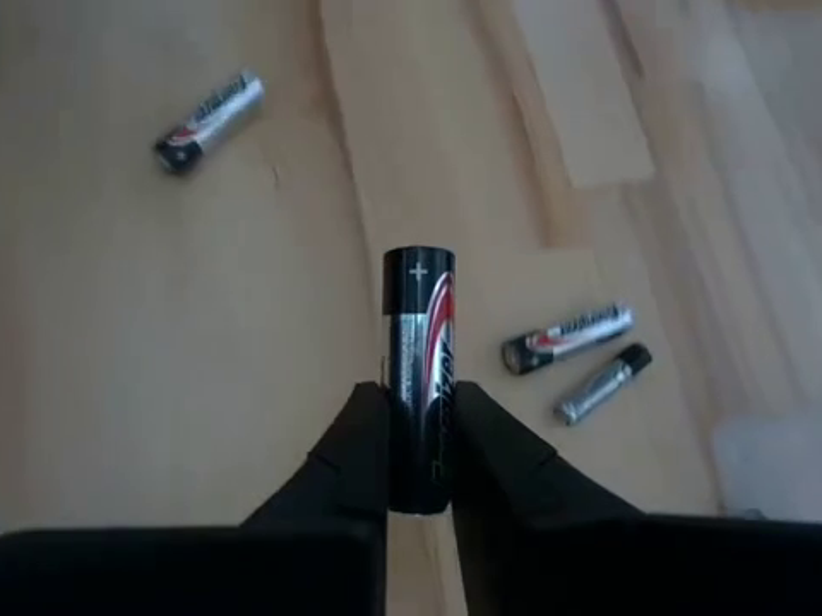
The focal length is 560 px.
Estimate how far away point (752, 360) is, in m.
0.224
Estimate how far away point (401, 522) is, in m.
0.189
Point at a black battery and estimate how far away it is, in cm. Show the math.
Pixel: (416, 367)
Endpoints: (418, 247), (418, 514)
Size in pixels = 514 - 247 = 267 px
True size ≈ 4.4 cm
Depth = focal length * true size / size in pixels = 560 * 4.4 / 267 = 9.2 cm
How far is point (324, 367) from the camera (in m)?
0.201
